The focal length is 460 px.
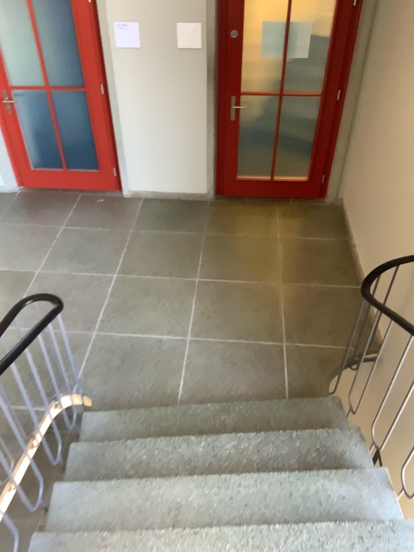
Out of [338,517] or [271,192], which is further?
[271,192]

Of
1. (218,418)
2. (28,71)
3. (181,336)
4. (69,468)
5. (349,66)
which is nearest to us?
(69,468)

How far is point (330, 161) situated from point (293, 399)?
2.58 meters

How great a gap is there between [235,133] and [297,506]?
343 cm

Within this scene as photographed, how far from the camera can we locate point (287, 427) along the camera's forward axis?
2709 millimetres

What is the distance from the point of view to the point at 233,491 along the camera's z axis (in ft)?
7.10

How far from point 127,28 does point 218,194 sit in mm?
1772

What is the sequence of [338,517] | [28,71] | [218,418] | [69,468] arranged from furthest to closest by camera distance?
[28,71] → [218,418] → [69,468] → [338,517]

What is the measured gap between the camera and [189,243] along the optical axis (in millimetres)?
4402

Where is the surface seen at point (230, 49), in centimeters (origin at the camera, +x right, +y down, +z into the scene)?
(22, -193, 406)

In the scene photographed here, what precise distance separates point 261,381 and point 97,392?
1120 millimetres

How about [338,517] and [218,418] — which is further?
[218,418]

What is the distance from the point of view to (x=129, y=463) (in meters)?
2.38

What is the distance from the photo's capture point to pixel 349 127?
444 cm

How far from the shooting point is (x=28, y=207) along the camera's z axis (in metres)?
4.92

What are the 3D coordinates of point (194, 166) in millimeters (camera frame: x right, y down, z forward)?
(-124, -1073, 4777)

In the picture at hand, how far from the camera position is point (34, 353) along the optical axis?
3.28 metres

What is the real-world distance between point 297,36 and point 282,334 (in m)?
2.57

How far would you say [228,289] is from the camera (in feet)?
12.8

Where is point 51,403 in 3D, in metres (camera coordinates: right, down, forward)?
(-0.95, 0.82, 2.86)

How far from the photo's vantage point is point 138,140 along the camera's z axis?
15.3ft

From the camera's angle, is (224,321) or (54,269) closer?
(224,321)

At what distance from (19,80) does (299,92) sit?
8.74ft
